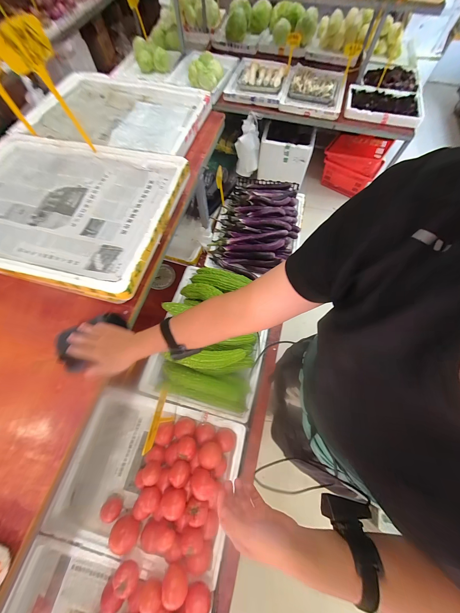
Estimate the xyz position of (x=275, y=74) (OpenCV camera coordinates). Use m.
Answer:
(0.354, -1.806, 1.657)

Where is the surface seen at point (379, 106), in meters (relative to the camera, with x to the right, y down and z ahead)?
(1.147, -1.542, 1.636)

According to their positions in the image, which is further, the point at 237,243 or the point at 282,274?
the point at 237,243

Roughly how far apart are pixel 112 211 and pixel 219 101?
66.77 inches

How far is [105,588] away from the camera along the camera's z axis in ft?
2.079

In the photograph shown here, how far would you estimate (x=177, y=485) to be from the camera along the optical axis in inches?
26.12

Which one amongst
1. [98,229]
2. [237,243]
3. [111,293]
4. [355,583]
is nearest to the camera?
[355,583]

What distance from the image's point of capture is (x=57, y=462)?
1.392ft

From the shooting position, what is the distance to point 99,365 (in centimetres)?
45.9

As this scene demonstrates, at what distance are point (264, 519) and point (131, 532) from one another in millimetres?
596

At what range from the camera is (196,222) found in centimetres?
119.9

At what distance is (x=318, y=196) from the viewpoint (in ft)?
6.646

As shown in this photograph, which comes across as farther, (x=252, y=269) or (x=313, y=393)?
(x=252, y=269)

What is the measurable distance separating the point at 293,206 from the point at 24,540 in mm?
1426

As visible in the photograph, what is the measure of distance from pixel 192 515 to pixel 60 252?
0.818 m

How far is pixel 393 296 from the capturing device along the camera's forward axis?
0.196 meters

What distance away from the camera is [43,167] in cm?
64.1

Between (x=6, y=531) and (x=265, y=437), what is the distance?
1.179 meters

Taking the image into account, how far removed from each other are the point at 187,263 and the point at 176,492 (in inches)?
35.33

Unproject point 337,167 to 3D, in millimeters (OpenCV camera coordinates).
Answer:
(995, -1295, 1977)

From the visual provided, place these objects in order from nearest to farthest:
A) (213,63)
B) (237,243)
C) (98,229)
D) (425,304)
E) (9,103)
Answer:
(425,304) < (98,229) < (9,103) < (237,243) < (213,63)

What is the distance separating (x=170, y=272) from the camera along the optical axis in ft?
3.614

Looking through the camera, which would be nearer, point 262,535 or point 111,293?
point 262,535
